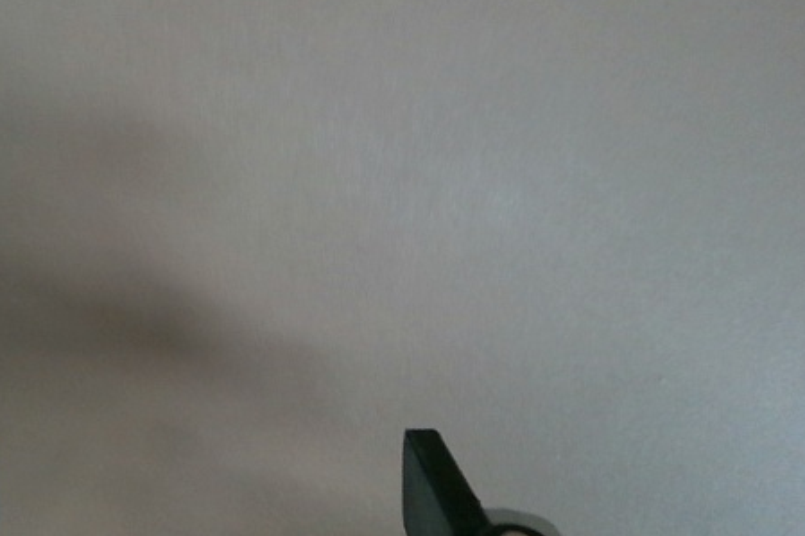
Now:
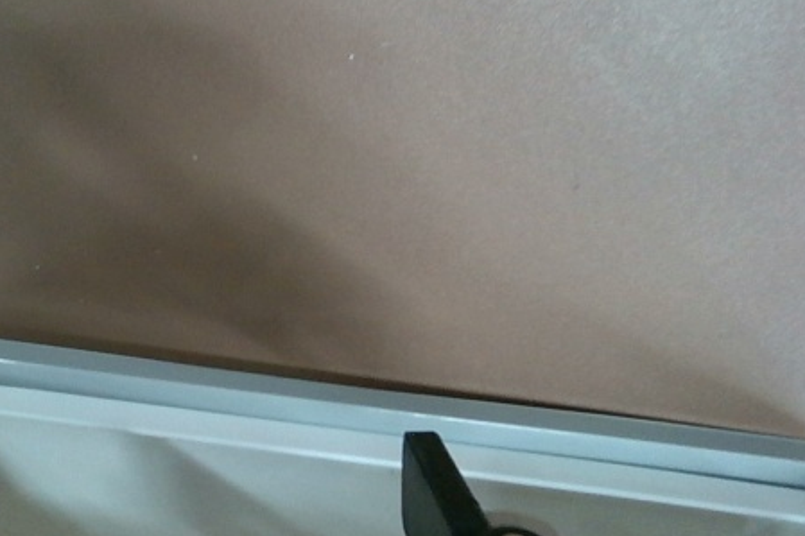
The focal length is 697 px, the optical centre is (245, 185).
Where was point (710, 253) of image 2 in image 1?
out of view
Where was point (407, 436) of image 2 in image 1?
on the gripper
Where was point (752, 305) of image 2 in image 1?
out of view
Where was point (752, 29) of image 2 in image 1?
out of view
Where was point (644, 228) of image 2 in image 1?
out of view
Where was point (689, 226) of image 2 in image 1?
out of view
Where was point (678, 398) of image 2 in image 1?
out of view
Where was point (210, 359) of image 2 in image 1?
out of view
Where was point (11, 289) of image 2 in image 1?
out of view
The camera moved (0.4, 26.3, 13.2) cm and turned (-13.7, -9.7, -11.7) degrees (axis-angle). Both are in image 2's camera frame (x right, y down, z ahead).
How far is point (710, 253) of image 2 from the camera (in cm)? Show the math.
Match in image 1: out of view, so can't triangulate
Depth ≈ 18.1 cm
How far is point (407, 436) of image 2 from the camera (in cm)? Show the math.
Match in image 1: it moves with the camera, so can't triangulate
Depth ≈ 14.4 cm
